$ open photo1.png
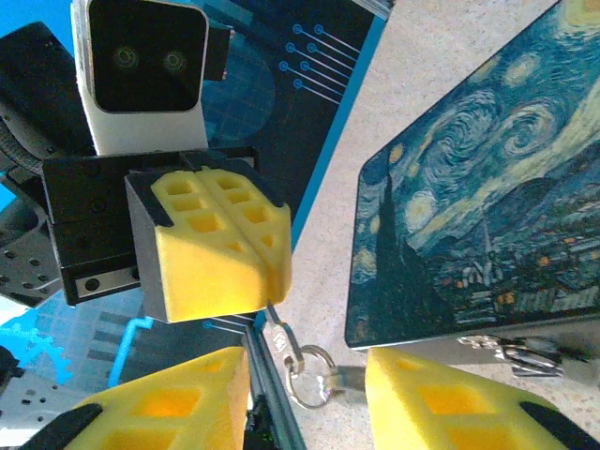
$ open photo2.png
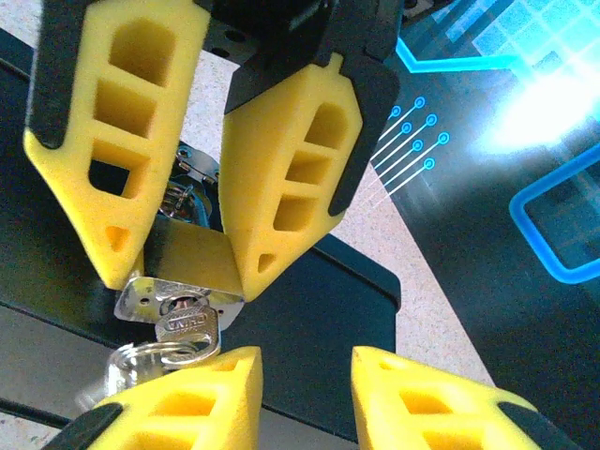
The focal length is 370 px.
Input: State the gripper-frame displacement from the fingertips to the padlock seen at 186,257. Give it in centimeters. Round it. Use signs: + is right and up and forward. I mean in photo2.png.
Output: -3, +2, +1
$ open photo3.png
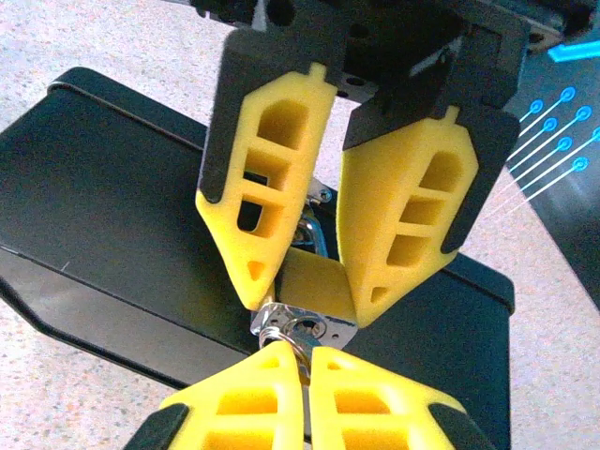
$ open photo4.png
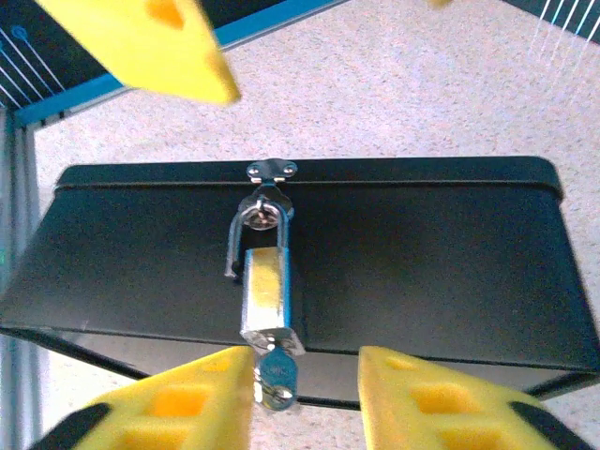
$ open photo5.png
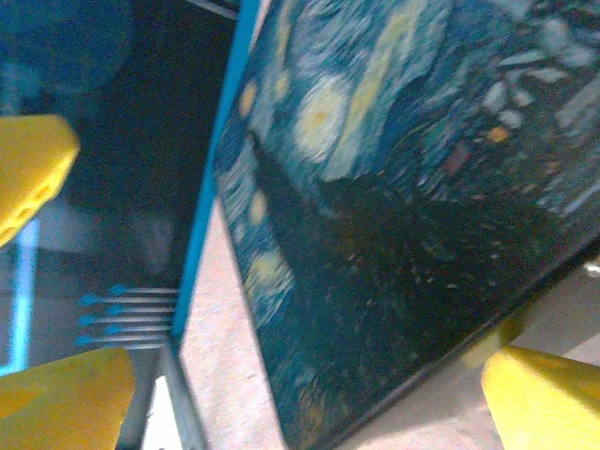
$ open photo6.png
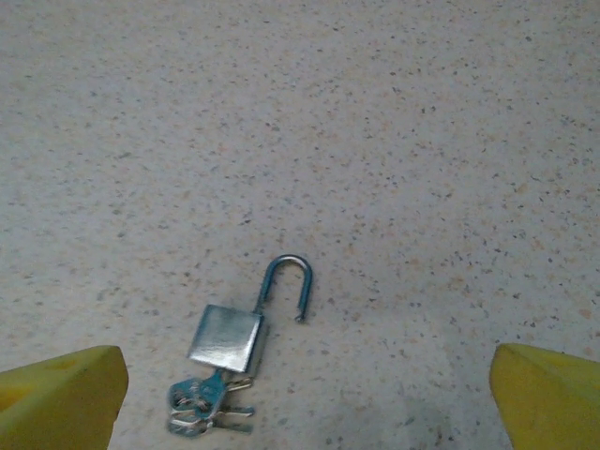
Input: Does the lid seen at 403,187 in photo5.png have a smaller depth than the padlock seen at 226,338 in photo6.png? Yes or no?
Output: yes
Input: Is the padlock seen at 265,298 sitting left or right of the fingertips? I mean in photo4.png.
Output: left
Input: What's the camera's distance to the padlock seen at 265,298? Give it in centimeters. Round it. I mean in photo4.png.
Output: 11
